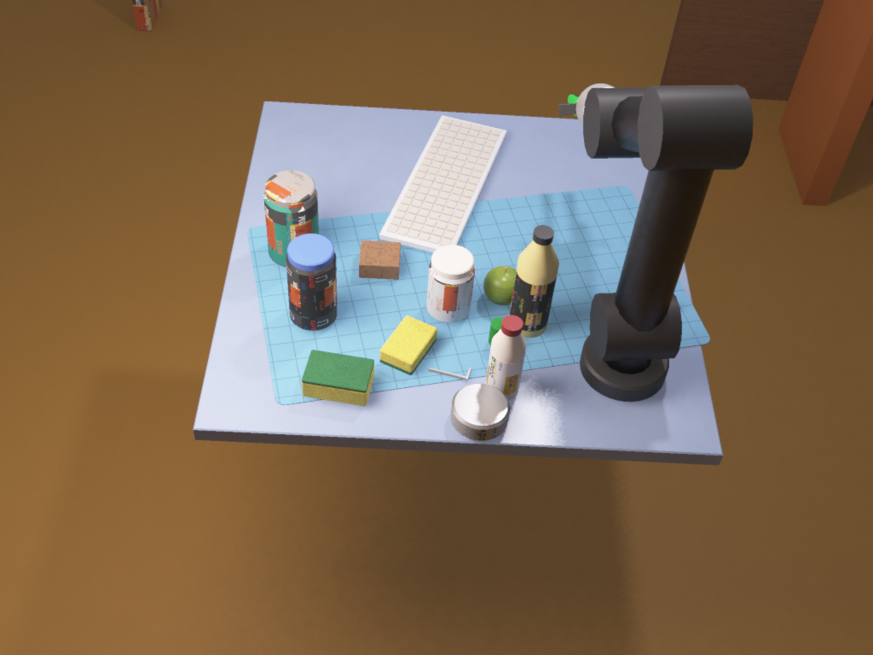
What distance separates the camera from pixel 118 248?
281.7 centimetres

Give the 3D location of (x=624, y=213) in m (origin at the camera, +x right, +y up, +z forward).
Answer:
(0.334, 0.202, 1.886)

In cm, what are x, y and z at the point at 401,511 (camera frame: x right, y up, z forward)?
(-7.7, -40.1, 231.6)

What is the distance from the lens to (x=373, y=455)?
241.3 centimetres

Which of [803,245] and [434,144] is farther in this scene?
[803,245]

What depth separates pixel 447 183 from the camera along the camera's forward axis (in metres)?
1.887

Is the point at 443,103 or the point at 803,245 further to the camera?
the point at 443,103

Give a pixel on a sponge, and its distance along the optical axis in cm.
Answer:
(338, 378), 154.4 cm

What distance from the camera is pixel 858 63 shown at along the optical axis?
275.2 centimetres

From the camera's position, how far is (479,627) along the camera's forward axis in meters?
2.142

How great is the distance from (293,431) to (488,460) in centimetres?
96.5

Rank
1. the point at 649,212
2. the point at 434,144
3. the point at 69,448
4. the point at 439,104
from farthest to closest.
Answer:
the point at 439,104 → the point at 69,448 → the point at 434,144 → the point at 649,212

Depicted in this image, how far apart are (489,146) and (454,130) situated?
0.256ft

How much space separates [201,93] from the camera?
10.827 ft

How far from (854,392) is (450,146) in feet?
4.270

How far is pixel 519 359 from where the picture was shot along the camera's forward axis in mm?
1521

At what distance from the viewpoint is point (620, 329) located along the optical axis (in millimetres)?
1511

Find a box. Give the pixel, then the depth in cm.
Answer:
(379, 259), 172.8 cm

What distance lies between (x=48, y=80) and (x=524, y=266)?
2286 mm
